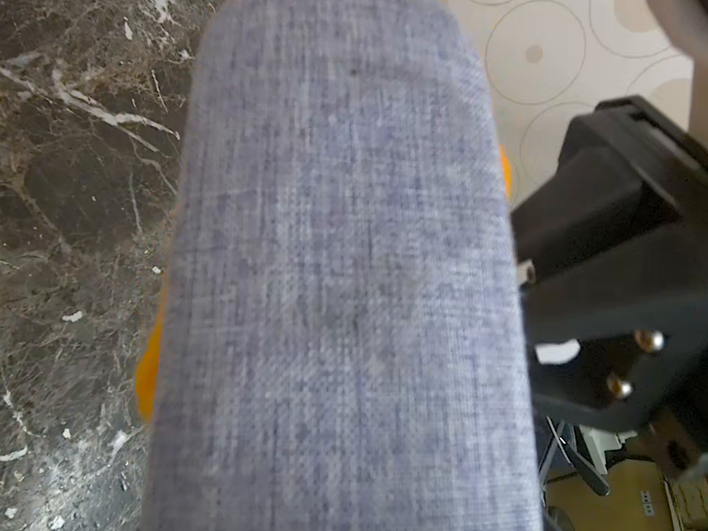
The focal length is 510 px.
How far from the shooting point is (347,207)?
8.3cm

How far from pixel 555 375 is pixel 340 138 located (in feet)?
0.34

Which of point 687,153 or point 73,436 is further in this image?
point 73,436

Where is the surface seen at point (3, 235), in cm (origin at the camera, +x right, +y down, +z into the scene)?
(-15.6, -1.3, 22.1)

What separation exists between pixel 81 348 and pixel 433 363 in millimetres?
216

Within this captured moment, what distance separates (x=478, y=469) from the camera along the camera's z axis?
0.08 meters

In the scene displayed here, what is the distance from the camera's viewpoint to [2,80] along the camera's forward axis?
23.8 cm

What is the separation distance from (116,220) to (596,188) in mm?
238

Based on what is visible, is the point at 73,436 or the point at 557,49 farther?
the point at 557,49

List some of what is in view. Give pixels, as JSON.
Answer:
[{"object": "cloth", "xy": [145, 376]}]

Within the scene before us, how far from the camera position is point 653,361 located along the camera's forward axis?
13.5 centimetres

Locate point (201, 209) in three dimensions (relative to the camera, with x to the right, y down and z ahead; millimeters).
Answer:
(-25, -9, 82)

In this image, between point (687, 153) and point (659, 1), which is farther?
point (687, 153)

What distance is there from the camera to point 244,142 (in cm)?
8.5

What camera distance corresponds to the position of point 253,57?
92mm

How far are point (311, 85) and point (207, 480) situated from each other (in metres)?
0.06

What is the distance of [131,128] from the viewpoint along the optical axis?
0.984ft

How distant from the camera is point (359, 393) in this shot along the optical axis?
74mm
